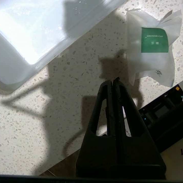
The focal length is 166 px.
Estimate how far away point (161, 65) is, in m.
0.185
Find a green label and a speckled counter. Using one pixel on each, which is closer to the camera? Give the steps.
Green label: pixel (155, 40), depth ≈ 17.8 cm
Speckled counter: pixel (12, 127), depth ≈ 23.6 cm
Compare the depths: 17.8 < 23.6
Closer to the camera: green label
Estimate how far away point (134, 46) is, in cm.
18.7
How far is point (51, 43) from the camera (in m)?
0.315
